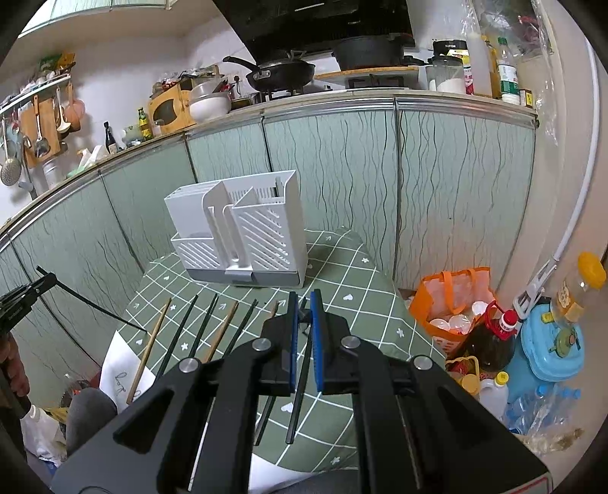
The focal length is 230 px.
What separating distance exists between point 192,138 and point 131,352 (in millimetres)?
922

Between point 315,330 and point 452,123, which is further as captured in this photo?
point 452,123

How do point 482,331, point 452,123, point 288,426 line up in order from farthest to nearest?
point 452,123
point 482,331
point 288,426

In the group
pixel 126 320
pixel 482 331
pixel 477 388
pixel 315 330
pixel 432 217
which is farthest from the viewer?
pixel 432 217

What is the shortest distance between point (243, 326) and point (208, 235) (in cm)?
17.1

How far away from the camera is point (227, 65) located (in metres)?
1.183

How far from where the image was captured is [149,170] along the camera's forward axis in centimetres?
79.5

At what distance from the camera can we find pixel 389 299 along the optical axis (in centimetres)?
34.5

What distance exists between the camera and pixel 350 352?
0.075 metres

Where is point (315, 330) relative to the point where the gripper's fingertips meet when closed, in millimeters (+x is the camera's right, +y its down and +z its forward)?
(5, -1, -38)

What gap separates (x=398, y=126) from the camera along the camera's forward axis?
0.546m

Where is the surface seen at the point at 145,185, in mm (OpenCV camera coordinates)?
(-650, -238, 792)

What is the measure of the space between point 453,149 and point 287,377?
2.213 feet

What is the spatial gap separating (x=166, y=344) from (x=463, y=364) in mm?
584

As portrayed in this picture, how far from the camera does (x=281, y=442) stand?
0.187m

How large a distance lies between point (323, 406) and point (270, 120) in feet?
2.610

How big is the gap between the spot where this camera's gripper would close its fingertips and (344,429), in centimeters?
19.1

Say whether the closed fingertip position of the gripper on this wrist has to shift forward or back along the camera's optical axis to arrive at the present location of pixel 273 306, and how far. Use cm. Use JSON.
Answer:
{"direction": "forward", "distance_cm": 24.2}

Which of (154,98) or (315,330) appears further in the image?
(154,98)

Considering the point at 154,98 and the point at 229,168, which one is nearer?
the point at 229,168

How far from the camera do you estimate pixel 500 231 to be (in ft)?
1.771

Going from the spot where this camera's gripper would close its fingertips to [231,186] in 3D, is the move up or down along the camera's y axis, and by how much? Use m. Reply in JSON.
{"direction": "up", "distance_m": 0.139}

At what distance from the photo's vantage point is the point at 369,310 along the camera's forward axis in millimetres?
336

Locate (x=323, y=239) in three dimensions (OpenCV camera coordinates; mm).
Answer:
(48, -9, 521)

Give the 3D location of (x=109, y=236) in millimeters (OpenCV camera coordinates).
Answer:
(-737, -26, 671)

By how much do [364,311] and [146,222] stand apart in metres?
0.914

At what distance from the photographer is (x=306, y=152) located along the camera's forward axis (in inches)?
28.73
